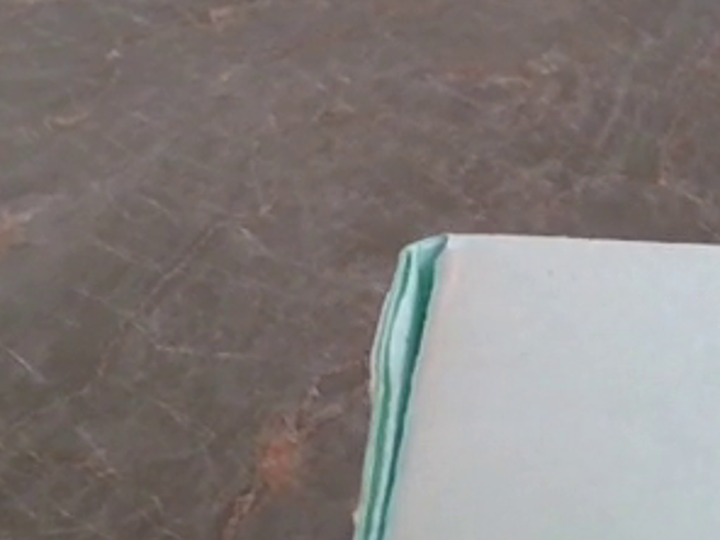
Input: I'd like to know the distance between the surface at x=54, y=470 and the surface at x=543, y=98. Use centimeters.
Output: approx. 25.5 centimeters
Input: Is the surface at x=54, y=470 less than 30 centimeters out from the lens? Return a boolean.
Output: true
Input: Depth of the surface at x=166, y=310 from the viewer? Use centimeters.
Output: approx. 25.9 centimeters
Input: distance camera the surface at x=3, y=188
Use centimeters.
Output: approx. 28.1 centimeters
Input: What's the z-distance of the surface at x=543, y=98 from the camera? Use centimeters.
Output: approx. 39.3 centimeters
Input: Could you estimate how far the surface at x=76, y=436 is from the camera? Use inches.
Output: approx. 8.8 inches
